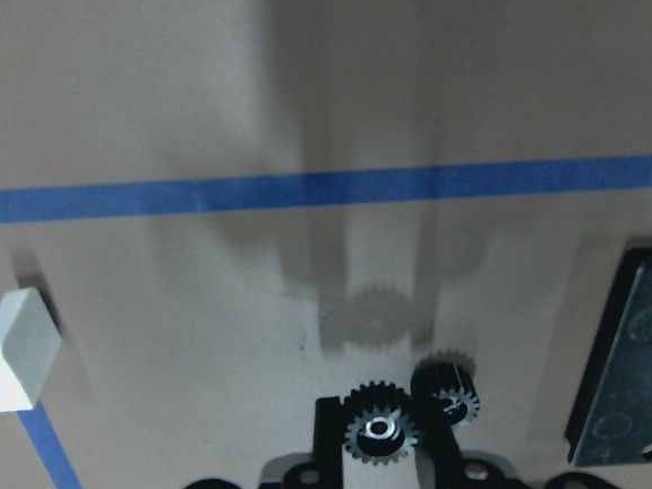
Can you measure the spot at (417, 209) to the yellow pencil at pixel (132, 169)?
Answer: I don't see any yellow pencil in this image.
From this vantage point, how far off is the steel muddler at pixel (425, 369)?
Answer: I can't answer that: there isn't a steel muddler in the photo.
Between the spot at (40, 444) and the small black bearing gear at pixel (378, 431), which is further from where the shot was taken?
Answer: The spot at (40, 444) is more distant.
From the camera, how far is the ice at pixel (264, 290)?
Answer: I can't find the ice in this picture.
